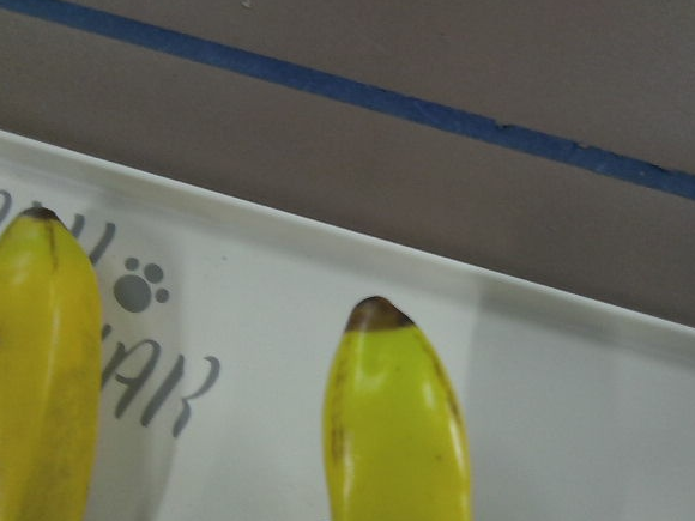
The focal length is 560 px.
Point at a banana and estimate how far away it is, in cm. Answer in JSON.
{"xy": [396, 449], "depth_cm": 12.2}
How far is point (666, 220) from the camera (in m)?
0.211
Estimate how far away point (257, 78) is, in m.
0.217
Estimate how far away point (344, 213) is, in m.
0.209
